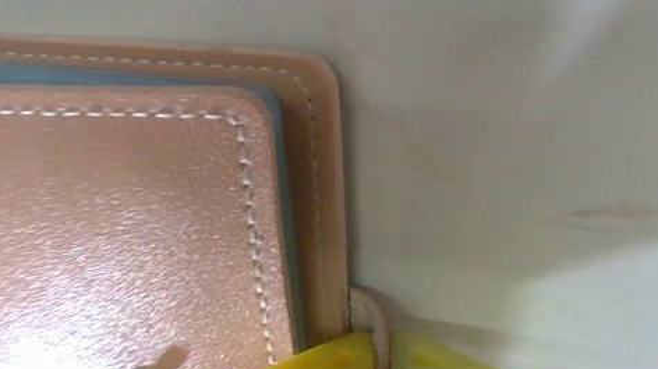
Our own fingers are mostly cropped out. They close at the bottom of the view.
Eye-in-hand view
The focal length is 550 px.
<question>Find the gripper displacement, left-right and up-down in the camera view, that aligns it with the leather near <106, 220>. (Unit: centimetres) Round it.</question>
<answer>left by 4 centimeters; up by 3 centimeters</answer>
